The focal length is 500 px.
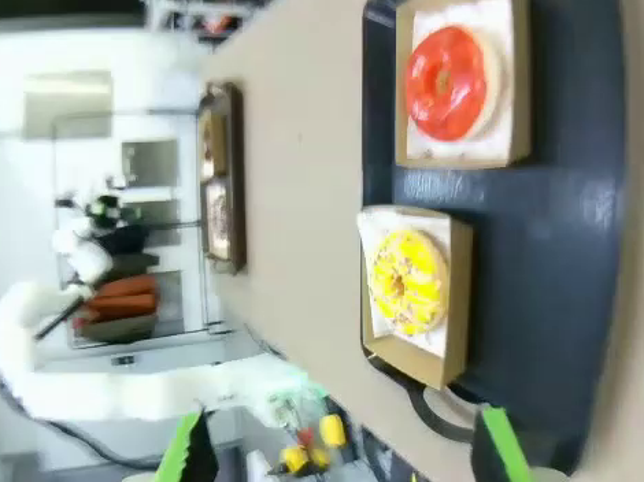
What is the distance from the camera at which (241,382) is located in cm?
109.8

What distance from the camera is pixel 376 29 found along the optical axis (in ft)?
1.547

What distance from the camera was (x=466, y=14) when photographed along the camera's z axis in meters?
0.345

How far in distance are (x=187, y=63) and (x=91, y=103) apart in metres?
0.977

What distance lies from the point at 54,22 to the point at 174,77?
135.0cm

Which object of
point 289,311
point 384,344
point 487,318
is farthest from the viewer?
point 289,311

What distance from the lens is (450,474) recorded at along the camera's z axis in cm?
44.0

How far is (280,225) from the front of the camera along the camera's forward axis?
0.785m

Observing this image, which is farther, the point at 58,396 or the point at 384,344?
the point at 58,396

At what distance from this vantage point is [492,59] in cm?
32.3

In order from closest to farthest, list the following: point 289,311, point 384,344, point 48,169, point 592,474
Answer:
point 592,474, point 384,344, point 289,311, point 48,169

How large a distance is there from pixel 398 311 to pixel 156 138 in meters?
4.365

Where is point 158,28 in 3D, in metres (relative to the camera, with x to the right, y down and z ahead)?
(-1.220, -1.613, 3.360)

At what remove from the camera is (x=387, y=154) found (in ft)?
1.602

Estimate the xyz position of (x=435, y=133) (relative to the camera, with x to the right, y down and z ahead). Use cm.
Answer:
(8.8, -8.5, 37.5)

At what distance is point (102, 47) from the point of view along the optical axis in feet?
13.502

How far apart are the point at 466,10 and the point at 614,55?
12.5cm

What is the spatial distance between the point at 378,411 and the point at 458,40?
1.357ft

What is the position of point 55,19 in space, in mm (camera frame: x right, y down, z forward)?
(-2507, -2143, 3916)

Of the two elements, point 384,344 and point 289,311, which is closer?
point 384,344

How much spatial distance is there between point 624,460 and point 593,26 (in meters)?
0.289

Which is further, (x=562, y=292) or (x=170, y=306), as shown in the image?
(x=170, y=306)

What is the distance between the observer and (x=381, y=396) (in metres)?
0.551
